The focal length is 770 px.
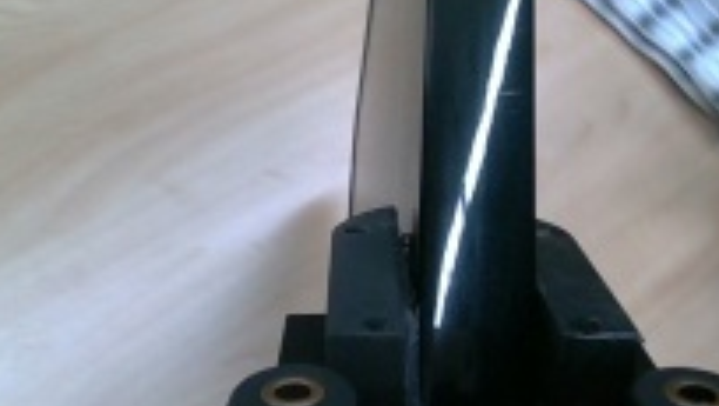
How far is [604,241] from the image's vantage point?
0.467 meters

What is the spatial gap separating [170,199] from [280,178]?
61 mm

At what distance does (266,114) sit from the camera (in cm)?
44.6

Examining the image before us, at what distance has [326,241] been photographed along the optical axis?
42.9 cm

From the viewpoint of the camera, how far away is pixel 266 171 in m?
0.434

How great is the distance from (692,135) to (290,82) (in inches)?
10.51

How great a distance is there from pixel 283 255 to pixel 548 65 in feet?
0.709

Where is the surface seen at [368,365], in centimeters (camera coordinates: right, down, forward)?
(0.1, 1.7, 7.9)

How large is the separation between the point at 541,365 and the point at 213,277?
1.115ft

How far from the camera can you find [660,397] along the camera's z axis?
0.239 feet

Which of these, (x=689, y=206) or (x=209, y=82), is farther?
(x=689, y=206)

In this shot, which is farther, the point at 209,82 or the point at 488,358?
the point at 209,82

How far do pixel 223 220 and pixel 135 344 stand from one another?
81 millimetres

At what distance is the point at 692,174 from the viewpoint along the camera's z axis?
0.498 metres

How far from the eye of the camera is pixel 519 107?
0.298ft

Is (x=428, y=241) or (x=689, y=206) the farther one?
(x=689, y=206)

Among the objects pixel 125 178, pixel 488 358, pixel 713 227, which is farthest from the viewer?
pixel 713 227

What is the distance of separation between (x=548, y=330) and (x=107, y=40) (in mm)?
405

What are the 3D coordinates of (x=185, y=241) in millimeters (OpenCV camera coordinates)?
(-93, 21, 411)

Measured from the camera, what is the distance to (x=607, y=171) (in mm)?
484

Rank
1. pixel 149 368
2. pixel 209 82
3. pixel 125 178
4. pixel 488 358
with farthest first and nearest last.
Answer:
pixel 209 82, pixel 125 178, pixel 149 368, pixel 488 358

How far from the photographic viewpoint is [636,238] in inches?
18.63

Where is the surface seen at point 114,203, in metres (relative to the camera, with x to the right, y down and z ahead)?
(-0.130, 0.000, 0.409)
